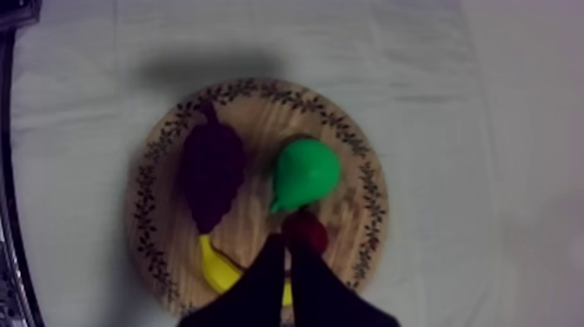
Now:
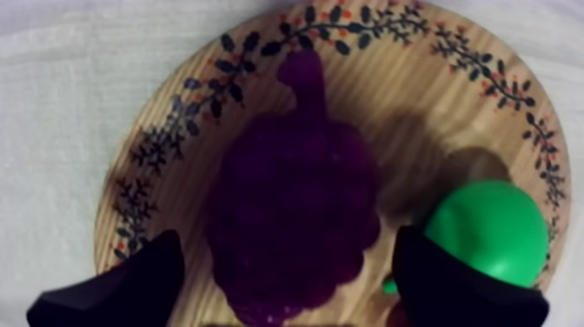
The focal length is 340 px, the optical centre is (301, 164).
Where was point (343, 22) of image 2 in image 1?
[222, 92]
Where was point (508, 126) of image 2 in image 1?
[311, 120]
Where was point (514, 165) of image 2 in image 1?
[322, 138]
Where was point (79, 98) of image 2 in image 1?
[116, 137]
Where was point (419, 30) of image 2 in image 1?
[253, 89]
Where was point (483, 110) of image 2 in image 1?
[293, 116]
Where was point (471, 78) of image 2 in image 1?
[283, 103]
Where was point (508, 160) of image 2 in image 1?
[317, 136]
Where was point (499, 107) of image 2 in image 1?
[302, 112]
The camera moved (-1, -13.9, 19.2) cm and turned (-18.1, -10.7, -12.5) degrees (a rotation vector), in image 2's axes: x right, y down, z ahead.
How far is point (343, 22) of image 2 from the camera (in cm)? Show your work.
Same point in image 1: (222, 92)
Lens distortion: too large to triangulate
Depth ≈ 13.8 cm
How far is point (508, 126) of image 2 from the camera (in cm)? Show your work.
Same point in image 1: (311, 120)
Lens distortion: too large to triangulate
Depth ≈ 16.3 cm
